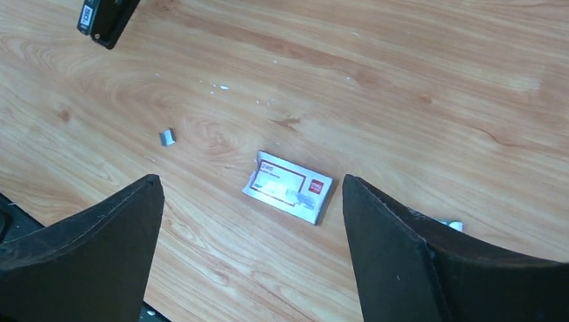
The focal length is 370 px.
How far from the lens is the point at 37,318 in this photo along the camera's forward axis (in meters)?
0.063

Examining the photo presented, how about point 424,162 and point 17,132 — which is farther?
point 17,132

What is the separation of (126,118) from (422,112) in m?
0.283

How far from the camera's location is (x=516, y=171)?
27.8cm

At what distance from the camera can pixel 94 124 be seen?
1.270ft

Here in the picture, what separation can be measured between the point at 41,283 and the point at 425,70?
30.1cm

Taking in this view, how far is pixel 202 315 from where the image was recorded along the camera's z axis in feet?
1.061

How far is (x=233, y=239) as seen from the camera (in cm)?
32.6

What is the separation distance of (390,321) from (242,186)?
0.239 m

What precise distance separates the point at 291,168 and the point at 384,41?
132 mm

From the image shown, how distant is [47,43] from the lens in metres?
0.426

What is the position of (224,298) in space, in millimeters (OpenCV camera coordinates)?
(-51, 117, 320)

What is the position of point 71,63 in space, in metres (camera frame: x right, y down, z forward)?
(-0.249, -0.113, 0.410)

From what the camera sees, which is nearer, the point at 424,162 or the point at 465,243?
the point at 465,243

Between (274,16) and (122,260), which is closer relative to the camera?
(122,260)

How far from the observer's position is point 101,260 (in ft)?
0.294

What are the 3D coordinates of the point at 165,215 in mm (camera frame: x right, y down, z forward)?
(-112, 51, 347)

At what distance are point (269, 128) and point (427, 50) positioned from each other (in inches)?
5.69

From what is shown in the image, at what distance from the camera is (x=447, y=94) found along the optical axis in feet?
0.974

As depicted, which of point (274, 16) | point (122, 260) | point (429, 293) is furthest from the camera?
point (274, 16)

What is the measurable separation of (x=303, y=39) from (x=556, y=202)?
0.741 feet

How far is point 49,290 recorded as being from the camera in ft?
0.219

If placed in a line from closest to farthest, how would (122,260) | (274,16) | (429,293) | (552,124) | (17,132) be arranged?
1. (429,293)
2. (122,260)
3. (552,124)
4. (274,16)
5. (17,132)
